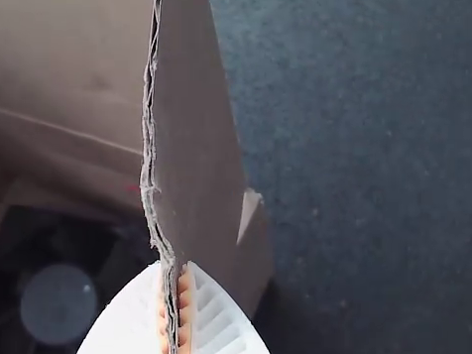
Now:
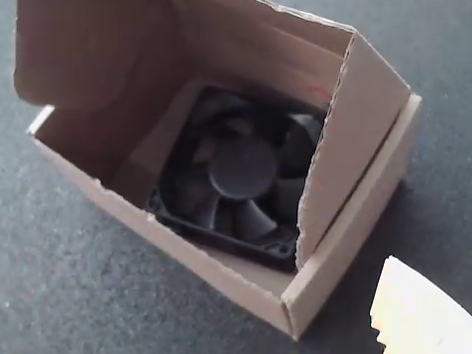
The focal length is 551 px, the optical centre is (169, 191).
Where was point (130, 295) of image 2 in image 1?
out of view
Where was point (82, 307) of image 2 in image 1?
out of view
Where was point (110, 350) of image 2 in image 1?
out of view
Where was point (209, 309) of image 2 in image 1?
out of view
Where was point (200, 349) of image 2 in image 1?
out of view
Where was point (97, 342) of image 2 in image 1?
out of view
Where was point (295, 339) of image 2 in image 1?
out of view
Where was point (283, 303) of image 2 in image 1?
out of view
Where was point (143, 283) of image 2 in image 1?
out of view
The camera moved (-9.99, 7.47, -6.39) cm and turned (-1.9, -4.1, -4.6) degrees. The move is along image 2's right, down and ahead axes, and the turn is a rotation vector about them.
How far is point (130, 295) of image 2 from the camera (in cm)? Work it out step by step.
Same point in image 1: out of view, so can't triangulate
Depth by eye ~ 33.4 cm
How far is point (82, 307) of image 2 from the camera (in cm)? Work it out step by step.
Same point in image 1: out of view, so can't triangulate
Depth by eye ~ 33.9 cm
